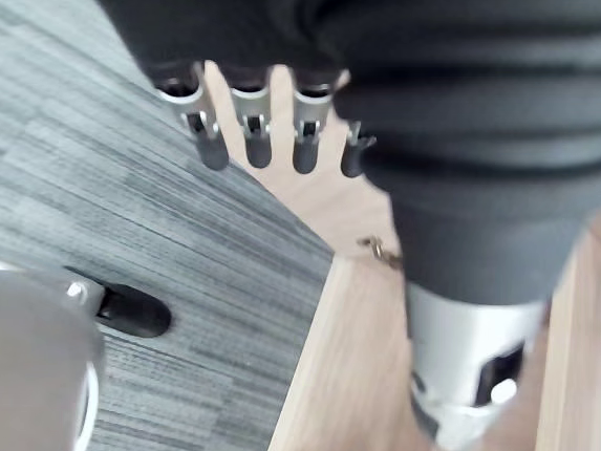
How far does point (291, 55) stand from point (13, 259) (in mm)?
642

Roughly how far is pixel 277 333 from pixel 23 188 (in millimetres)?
555

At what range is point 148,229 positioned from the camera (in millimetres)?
612

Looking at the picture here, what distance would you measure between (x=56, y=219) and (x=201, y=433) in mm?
481

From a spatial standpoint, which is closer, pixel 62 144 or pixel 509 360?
pixel 509 360

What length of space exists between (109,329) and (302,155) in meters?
0.557

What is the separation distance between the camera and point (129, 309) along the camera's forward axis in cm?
57.4

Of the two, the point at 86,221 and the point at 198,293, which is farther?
the point at 198,293

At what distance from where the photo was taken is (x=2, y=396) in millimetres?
140

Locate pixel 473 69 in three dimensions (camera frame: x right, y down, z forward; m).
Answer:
(0.020, -0.018, 0.039)

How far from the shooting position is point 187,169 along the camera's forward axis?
0.671 meters

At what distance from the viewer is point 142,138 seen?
2.057 feet

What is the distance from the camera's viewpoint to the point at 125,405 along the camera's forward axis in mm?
555

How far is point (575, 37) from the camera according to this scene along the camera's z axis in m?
0.034

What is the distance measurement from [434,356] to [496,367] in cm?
1.3

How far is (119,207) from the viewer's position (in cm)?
58.8

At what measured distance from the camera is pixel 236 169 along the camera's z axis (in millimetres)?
735

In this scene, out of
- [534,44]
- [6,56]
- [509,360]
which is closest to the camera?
[534,44]

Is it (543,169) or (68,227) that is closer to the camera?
(543,169)

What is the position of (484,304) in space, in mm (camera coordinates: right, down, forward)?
(35, 15, 59)

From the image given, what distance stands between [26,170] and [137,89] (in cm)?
24.5

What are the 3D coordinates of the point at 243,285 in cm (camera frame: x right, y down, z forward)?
(-12.7, 13.6, 70.9)

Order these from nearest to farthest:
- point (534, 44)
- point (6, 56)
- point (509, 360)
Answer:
1. point (534, 44)
2. point (509, 360)
3. point (6, 56)
